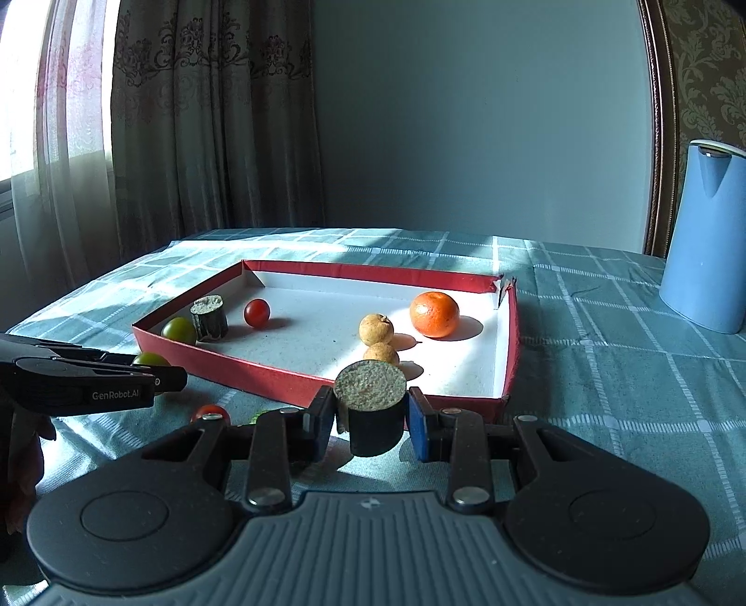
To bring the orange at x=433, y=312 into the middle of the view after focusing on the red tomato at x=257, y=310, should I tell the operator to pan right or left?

right

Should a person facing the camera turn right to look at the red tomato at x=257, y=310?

yes

